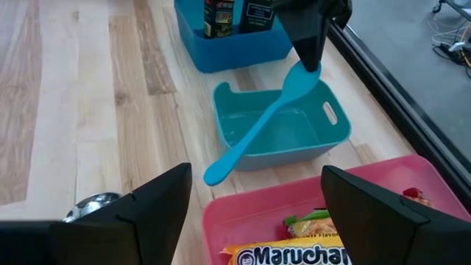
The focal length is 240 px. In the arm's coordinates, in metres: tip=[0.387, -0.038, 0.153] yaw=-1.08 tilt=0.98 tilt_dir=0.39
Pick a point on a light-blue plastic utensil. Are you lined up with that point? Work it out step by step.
Light-blue plastic utensil: pixel (302, 80)
Where the gripper would land, going straight down: (221, 243)
Error right in the picture ≈ 0.071 m
Error up in the picture ≈ 0.148 m
Picture right, in the arm's axes = (cos(yaw), sin(yaw)) = (cos(-1.08), sin(-1.08)) = (0.471, -0.882)
Picture up, in the arm's axes = (-sin(yaw), cos(yaw)) = (0.882, 0.471)
Move = error right * picture right + error up * picture up = 0.071 * (0.471, -0.882) + 0.148 * (0.882, 0.471) = (0.164, 0.007) m
Goal = tip + move = (0.387, -0.038) + (0.164, 0.007) = (0.551, -0.031) m
Length of the move = sqrt(0.164^2 + 0.007^2) = 0.164 m
Lined up (within 0.02 m)? 0.164 >= 0.02, so no
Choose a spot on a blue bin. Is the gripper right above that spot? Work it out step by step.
Blue bin: pixel (238, 51)
Where the gripper would land, going straight down: (221, 243)
Error right in the picture ≈ 0.008 m
Error up in the picture ≈ 0.255 m
Picture right, in the arm's axes = (cos(yaw), sin(yaw)) = (cos(-1.08), sin(-1.08)) = (0.471, -0.882)
Picture up, in the arm's axes = (-sin(yaw), cos(yaw)) = (0.882, 0.471)
Move = error right * picture right + error up * picture up = 0.008 * (0.471, -0.882) + 0.255 * (0.882, 0.471) = (0.229, 0.113) m
Goal = tip + move = (0.387, -0.038) + (0.229, 0.113) = (0.616, 0.075) m
Length of the move = sqrt(0.229^2 + 0.113^2) = 0.255 m
Lined up (within 0.02 m)? 0.255 >= 0.02, so no
